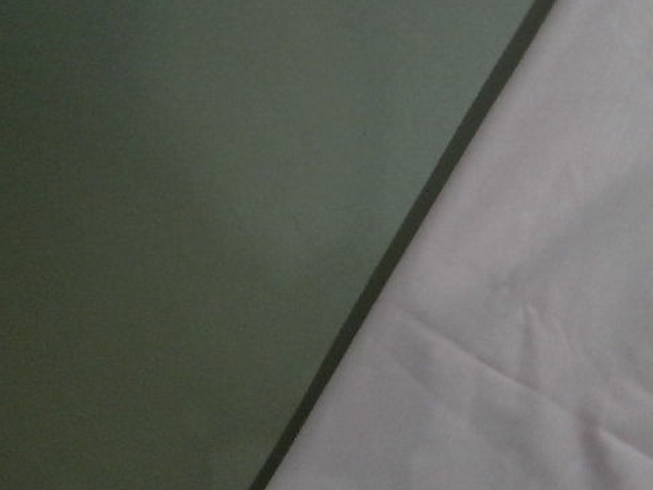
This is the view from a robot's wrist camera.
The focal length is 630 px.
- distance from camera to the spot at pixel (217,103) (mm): 186
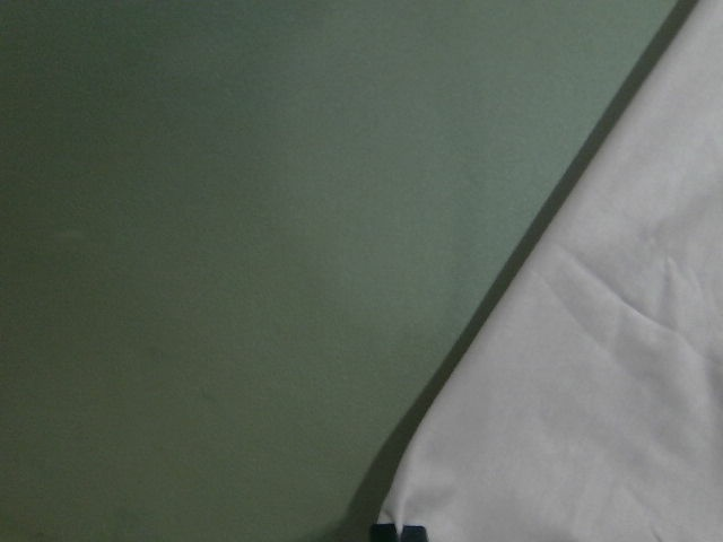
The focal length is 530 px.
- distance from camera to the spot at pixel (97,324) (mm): 156
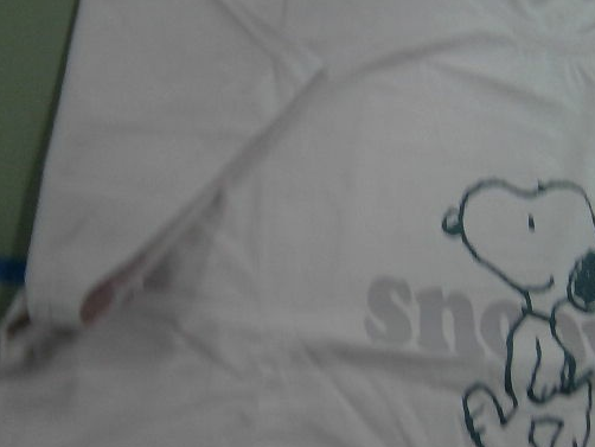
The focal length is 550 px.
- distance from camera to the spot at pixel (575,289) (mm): 321
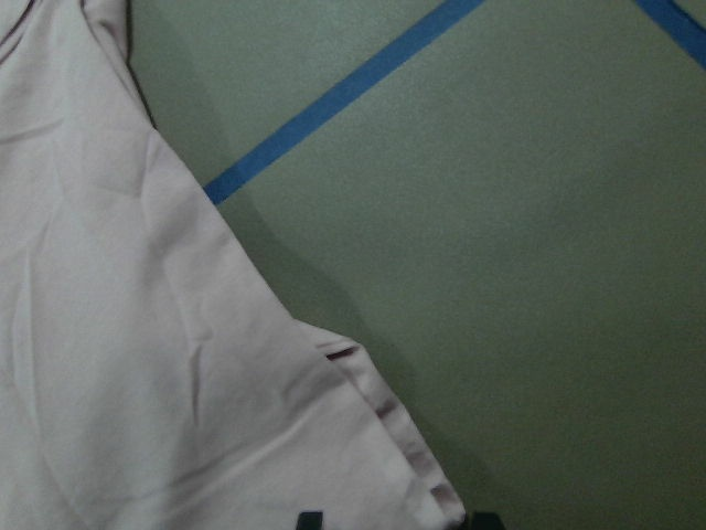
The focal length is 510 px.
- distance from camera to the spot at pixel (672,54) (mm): 170
